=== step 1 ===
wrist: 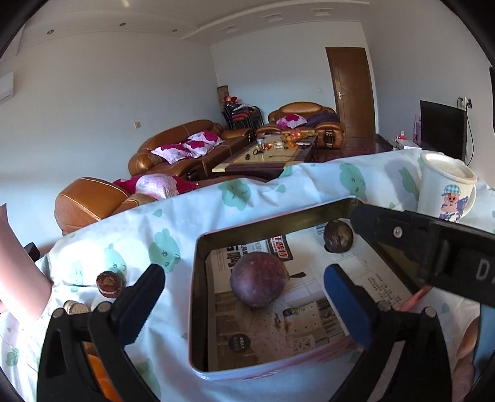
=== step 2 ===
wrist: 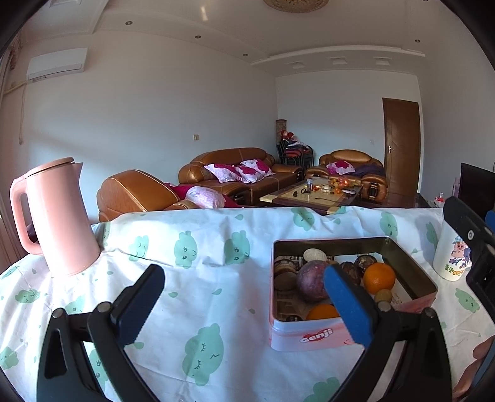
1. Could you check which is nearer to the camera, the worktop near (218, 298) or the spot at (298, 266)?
the worktop near (218, 298)
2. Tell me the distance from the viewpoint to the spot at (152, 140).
220.3 centimeters
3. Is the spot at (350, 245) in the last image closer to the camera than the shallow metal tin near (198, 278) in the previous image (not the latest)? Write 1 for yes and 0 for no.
0
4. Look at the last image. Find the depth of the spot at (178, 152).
256.2 centimeters
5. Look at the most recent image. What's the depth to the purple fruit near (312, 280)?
19.2 centimeters
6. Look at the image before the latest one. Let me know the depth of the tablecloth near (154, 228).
23.6 centimeters
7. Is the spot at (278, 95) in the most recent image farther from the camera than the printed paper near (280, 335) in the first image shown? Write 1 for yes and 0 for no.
1
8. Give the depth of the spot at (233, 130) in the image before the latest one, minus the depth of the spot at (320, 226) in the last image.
318.3 centimeters
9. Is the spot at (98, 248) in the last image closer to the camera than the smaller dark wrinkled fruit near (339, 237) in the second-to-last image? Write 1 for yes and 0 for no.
0
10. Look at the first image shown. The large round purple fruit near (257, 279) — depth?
14.3 centimeters
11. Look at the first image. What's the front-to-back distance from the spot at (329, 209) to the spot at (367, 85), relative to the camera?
276.5 centimeters
